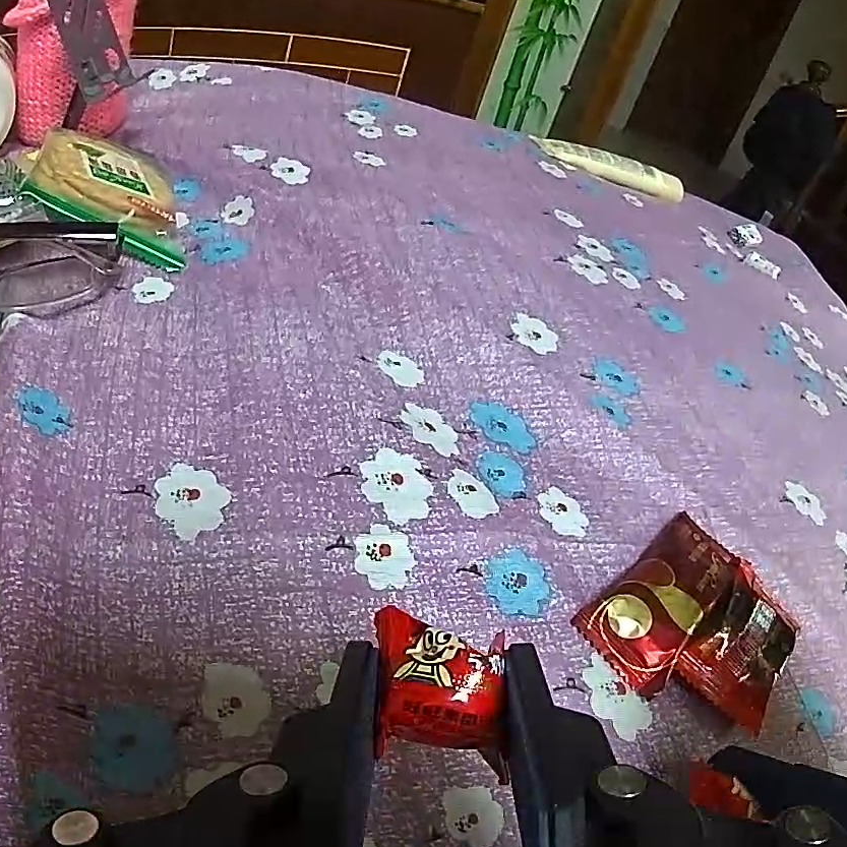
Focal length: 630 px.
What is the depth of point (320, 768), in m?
0.08
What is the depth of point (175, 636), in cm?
14.2
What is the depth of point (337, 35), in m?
0.81
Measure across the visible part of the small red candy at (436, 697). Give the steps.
Real size ~ 2.2 cm
Opposite edges: (428, 745), (448, 632)
Size in pixels = sqrt((448 - 428)**2 + (745 - 632)**2) = 115 px
